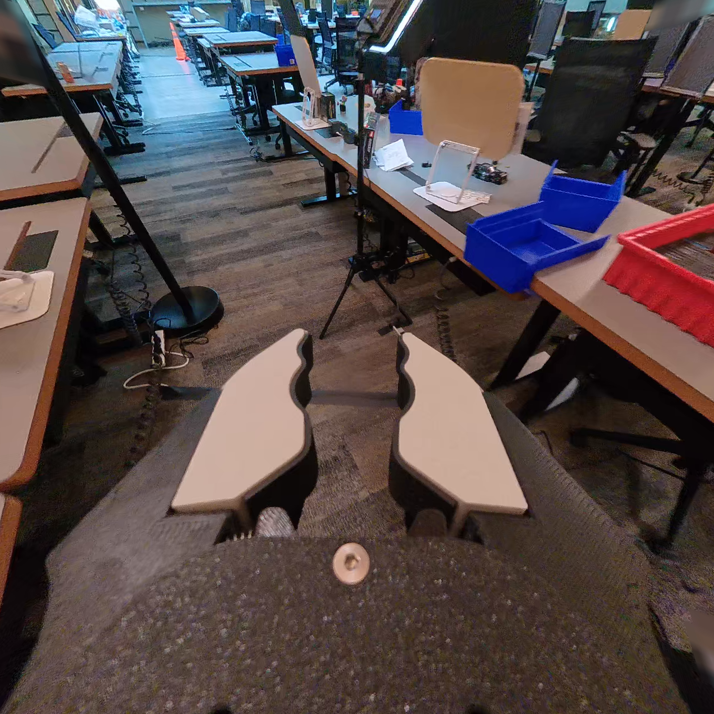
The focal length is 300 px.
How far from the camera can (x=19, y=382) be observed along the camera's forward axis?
0.615 meters

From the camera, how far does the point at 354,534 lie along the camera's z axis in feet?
3.410

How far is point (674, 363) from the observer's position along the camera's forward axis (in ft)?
1.728

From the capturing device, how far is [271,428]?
7.8cm

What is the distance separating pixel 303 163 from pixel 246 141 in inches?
47.20

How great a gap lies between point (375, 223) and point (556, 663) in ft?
8.696

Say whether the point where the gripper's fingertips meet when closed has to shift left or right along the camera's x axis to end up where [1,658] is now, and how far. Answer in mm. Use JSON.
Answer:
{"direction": "left", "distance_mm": 826}

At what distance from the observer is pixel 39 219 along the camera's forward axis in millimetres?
1073

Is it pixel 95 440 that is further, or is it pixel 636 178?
pixel 636 178

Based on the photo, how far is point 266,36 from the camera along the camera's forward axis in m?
3.593

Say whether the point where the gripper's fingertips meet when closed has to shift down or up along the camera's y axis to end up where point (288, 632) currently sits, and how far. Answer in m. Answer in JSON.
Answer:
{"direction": "down", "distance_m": 0.048}

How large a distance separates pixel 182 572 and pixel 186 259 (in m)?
2.539

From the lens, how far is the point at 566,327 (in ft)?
5.486

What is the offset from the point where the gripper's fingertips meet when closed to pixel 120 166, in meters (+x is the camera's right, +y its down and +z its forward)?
(-2.670, -2.142, 3.237)

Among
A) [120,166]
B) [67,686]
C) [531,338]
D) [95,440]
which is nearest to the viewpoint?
[67,686]

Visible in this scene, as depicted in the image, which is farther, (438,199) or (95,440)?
(95,440)

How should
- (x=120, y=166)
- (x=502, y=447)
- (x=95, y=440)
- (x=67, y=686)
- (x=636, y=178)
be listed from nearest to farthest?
(x=67, y=686) → (x=502, y=447) → (x=95, y=440) → (x=636, y=178) → (x=120, y=166)

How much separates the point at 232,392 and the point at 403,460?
0.176 feet

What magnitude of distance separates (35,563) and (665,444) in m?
2.117

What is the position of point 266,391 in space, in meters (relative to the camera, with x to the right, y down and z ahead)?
(-0.027, 0.011, 0.090)

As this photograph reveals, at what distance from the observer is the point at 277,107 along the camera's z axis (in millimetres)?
2132

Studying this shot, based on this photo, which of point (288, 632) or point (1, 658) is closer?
point (288, 632)

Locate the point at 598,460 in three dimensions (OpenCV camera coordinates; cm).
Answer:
(96.6, 41.3, 120.0)

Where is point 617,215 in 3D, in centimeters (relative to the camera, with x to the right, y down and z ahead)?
(88.0, -47.8, 101.0)

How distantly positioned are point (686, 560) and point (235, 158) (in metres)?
4.631

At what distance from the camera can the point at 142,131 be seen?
421.4 cm

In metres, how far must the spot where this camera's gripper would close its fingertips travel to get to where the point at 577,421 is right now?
1.542
